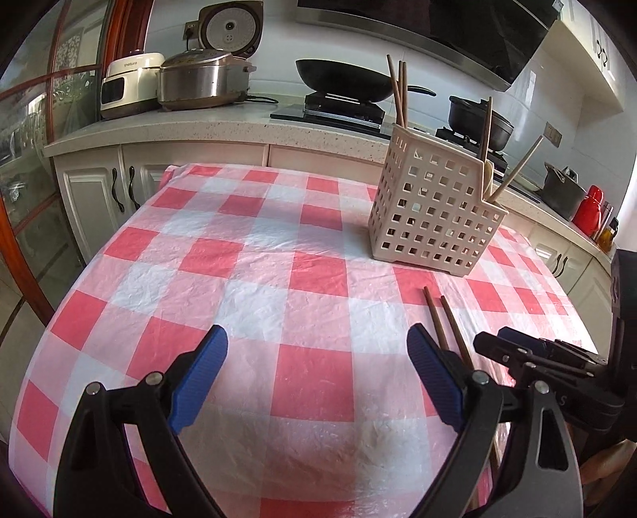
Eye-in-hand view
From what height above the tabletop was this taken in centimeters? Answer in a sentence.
The camera is 16.5 centimetres above the tabletop.
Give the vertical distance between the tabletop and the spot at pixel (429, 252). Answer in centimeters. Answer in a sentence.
The spot at pixel (429, 252) is 2.6 centimetres above the tabletop.
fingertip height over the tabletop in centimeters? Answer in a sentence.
The tool tip's height over the tabletop is 5.6 centimetres.
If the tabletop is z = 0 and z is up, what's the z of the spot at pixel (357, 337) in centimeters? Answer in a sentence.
Measured up from the tabletop, the spot at pixel (357, 337) is at 0.0 centimetres.
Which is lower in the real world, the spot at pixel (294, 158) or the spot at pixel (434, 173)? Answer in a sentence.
Of the spot at pixel (294, 158) and the spot at pixel (434, 173), the spot at pixel (294, 158) is lower.
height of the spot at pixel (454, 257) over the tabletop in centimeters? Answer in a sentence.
The spot at pixel (454, 257) is 2.8 centimetres above the tabletop.
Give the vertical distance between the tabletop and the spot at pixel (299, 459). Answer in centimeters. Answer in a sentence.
Measured up from the tabletop, the spot at pixel (299, 459) is at 0.0 centimetres.
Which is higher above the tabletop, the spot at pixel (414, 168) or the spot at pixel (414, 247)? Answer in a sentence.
The one that's higher is the spot at pixel (414, 168).
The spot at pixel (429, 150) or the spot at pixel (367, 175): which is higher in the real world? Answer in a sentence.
The one that's higher is the spot at pixel (429, 150).
